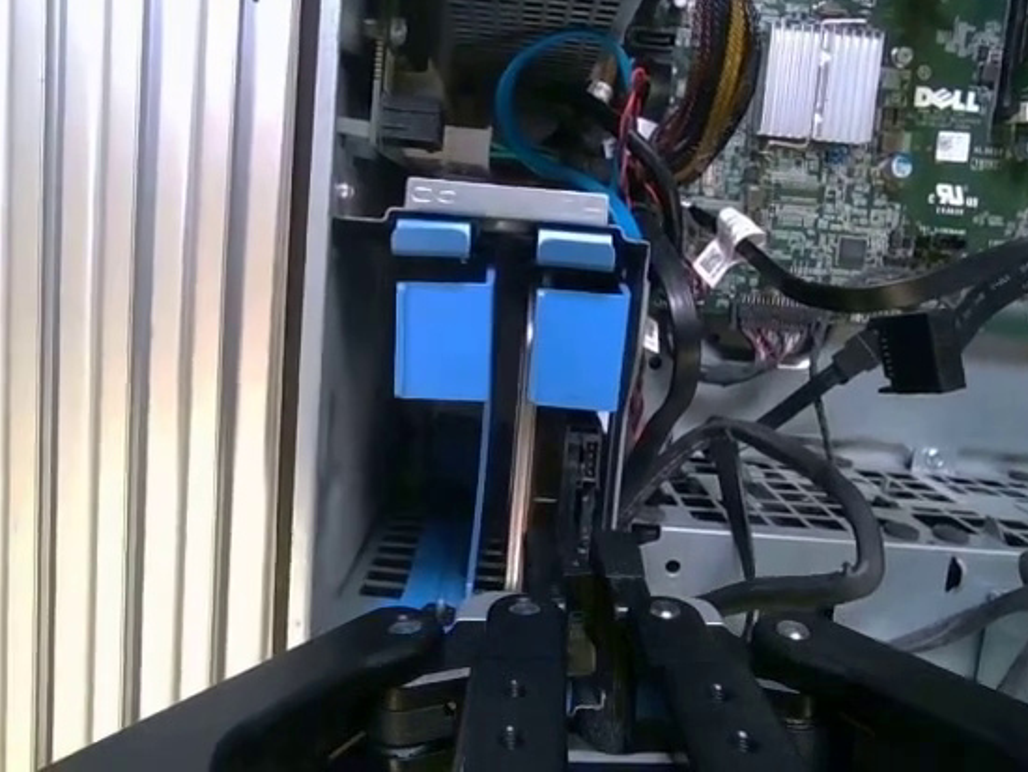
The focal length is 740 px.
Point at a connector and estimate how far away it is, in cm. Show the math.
Location: (920, 350)
Endpoints: (913, 313), (924, 392)
Apparent span = sqrt((924 - 913)**2 + (392 - 313)**2) = 80 px
Actual span ~ 1.4 cm
Distance from the camera = focal length * actual span / apparent span = 740 * 1.4 / 80 = 12.9 cm
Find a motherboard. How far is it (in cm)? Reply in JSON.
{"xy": [987, 146], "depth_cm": 29.2}
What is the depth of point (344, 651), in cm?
10.1
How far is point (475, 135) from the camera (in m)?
0.209
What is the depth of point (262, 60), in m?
0.307
